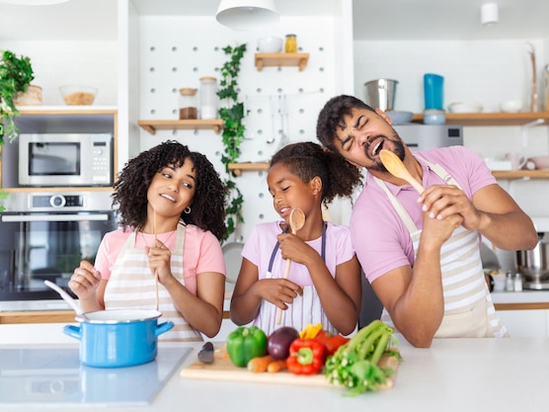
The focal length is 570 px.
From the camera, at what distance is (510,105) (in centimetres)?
335

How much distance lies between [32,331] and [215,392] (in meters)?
2.16

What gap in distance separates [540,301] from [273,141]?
5.53ft

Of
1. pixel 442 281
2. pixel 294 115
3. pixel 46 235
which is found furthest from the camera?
pixel 294 115

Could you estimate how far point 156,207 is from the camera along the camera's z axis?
66.1 inches

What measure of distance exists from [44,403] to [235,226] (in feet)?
7.95

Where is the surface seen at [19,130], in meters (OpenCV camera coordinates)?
(-1.32, -0.39, 2.95)

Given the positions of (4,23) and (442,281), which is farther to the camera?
(4,23)

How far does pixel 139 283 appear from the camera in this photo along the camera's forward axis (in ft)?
5.31

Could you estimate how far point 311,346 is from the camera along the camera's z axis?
3.34 ft

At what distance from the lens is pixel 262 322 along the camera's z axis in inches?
66.2

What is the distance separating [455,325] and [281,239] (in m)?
0.51

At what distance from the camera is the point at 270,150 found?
11.1 feet

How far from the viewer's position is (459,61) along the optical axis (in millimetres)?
3620

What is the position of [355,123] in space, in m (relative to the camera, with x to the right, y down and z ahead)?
(0.22, -0.22, 1.51)

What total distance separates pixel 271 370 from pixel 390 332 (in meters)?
0.26

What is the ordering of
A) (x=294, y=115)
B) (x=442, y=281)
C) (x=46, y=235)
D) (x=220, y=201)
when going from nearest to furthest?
(x=442, y=281)
(x=220, y=201)
(x=46, y=235)
(x=294, y=115)

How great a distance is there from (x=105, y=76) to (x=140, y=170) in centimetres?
192

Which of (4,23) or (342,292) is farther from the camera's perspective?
(4,23)

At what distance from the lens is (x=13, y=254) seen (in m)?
2.83

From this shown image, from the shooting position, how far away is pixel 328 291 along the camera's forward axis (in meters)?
1.54

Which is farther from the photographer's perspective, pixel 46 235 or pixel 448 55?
pixel 448 55

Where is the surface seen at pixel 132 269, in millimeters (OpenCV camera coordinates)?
(-405, 180, 1623)
